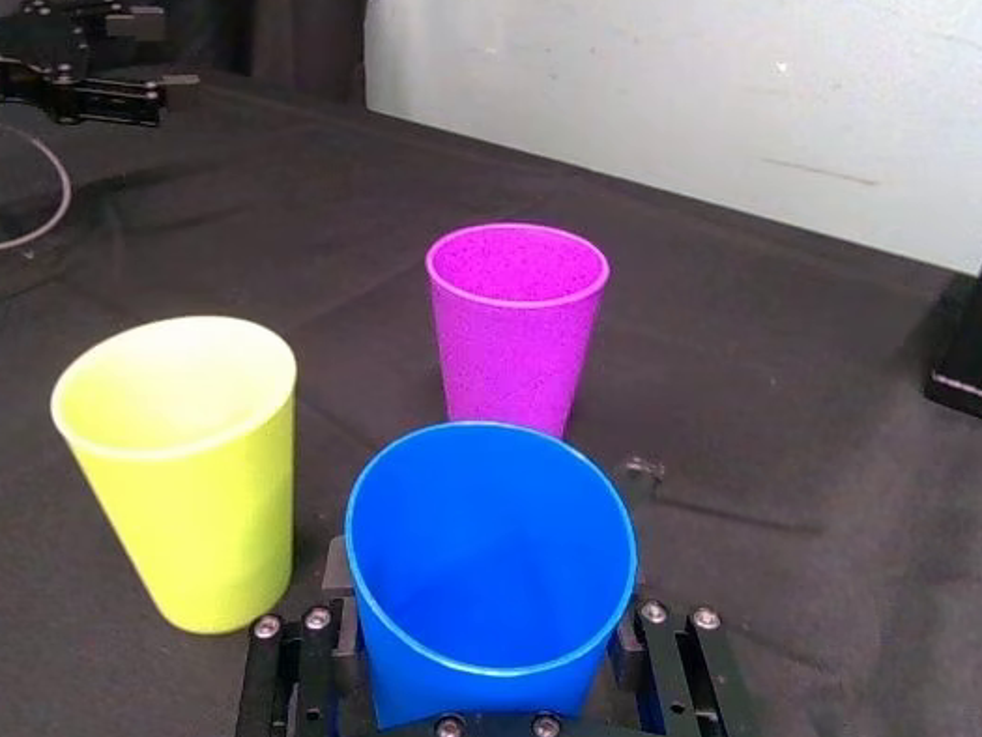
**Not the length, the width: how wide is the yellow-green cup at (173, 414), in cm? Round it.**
I'd estimate 5 cm.

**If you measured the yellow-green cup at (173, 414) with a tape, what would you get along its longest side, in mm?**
Roughly 94 mm.

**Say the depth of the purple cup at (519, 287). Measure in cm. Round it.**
About 30 cm.

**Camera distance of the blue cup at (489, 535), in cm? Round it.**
It's roughly 18 cm from the lens.

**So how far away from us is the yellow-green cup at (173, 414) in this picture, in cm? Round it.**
It's 23 cm away.

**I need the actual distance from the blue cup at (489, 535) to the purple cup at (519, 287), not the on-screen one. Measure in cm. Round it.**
About 14 cm apart.

